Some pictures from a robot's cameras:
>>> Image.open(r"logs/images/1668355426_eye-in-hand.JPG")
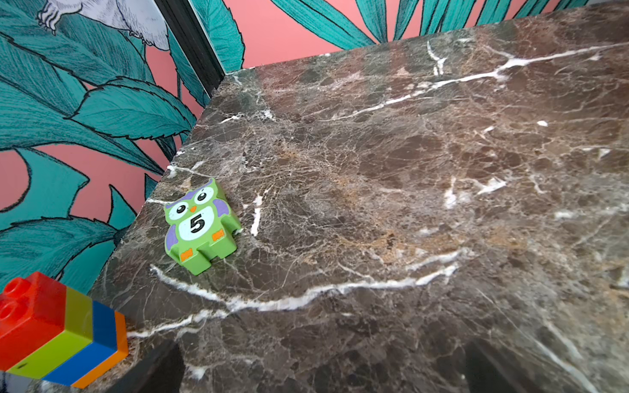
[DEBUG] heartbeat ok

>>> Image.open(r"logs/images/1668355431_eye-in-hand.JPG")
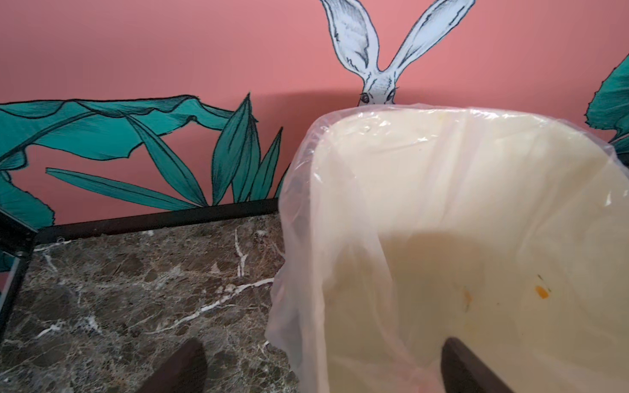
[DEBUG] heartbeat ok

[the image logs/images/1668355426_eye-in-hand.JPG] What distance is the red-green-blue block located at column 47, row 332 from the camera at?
Approximately 6.2 inches.
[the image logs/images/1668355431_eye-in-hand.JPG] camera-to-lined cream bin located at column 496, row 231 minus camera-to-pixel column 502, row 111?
Approximately 2.8 inches.
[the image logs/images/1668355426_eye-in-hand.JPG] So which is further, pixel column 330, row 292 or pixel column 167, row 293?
Pixel column 167, row 293.
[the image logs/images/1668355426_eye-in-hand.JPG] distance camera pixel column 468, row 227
Approximately 7.2 inches.
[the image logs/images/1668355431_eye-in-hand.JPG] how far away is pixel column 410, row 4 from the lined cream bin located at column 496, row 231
Approximately 9.0 inches.
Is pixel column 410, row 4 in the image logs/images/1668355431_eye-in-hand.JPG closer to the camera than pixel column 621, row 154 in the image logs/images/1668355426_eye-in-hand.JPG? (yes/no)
No.
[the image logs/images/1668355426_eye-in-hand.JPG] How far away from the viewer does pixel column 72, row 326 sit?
Approximately 6.7 inches.
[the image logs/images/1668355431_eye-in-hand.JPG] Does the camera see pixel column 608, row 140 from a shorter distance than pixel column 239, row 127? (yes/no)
No.
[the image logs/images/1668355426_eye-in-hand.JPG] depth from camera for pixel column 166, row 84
Approximately 15.9 inches.
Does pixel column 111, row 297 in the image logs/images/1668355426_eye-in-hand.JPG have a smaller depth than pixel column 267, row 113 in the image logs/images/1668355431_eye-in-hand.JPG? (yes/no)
Yes.
